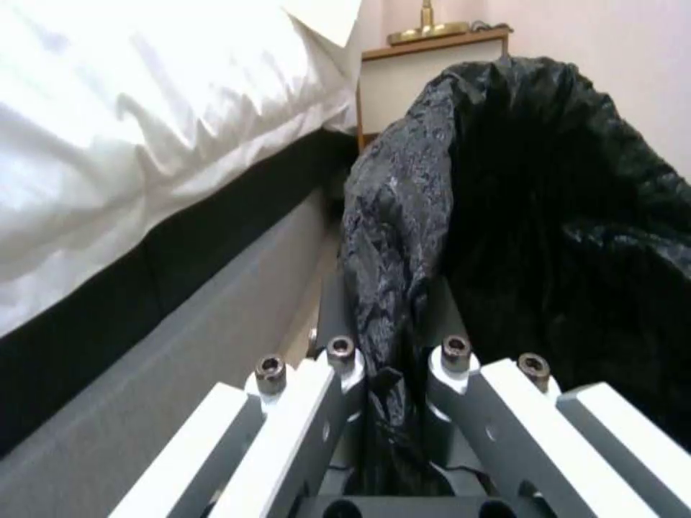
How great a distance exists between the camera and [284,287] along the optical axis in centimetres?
77.5

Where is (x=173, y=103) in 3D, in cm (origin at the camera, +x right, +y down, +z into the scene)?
(-20.5, -13.8, 41.0)

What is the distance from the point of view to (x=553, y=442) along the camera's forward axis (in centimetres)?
6.4

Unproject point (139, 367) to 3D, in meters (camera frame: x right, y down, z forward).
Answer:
(-0.253, 0.097, 0.424)

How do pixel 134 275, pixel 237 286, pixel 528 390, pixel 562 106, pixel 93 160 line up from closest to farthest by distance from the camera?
pixel 528 390
pixel 562 106
pixel 93 160
pixel 134 275
pixel 237 286

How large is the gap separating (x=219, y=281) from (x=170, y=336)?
12.0 cm

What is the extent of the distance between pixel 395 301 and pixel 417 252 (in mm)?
12

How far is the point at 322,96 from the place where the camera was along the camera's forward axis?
78.7 centimetres

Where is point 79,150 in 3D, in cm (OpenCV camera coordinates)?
(-23.6, -7.3, 30.7)

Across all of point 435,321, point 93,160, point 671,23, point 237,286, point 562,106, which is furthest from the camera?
point 671,23

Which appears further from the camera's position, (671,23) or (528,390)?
(671,23)

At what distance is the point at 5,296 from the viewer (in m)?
0.27

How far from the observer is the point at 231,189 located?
0.58 metres

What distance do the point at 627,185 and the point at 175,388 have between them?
498 mm

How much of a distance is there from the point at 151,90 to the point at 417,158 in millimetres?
375

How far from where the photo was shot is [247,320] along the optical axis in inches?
24.55

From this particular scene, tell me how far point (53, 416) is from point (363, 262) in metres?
0.40

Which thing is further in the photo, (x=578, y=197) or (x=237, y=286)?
(x=237, y=286)

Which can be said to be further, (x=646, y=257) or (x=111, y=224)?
(x=111, y=224)

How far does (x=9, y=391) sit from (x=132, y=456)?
0.468 ft

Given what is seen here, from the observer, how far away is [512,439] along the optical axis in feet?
0.23

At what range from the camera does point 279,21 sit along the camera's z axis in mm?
659

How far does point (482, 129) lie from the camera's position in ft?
0.51
